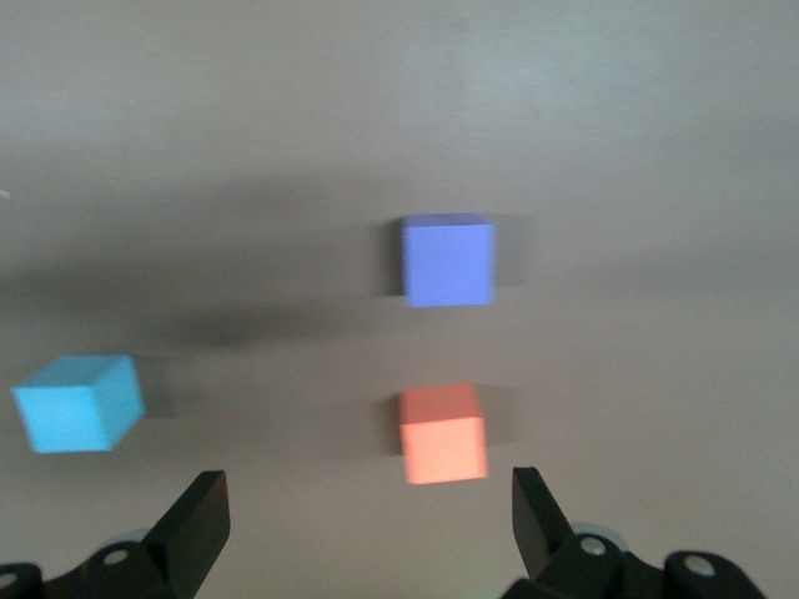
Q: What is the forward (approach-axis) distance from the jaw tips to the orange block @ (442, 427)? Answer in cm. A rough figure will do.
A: 22 centimeters
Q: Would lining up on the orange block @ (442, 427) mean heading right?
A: Yes
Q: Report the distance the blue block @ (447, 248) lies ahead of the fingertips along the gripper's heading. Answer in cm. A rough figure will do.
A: 19 centimeters
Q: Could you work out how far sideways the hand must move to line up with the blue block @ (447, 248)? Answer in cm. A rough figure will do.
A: Right: 4 centimeters
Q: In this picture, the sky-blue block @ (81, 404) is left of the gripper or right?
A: Left
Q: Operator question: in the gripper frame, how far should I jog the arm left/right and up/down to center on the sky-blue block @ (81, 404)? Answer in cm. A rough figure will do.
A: Left: 24 centimeters, then down: 5 centimeters
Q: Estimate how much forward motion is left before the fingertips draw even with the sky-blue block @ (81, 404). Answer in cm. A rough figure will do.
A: 22 centimeters
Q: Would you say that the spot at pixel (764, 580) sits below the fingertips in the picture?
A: Yes
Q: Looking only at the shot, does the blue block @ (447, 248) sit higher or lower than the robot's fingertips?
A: Higher
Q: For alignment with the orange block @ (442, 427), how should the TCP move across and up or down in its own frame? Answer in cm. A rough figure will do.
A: Right: 5 centimeters, then down: 7 centimeters
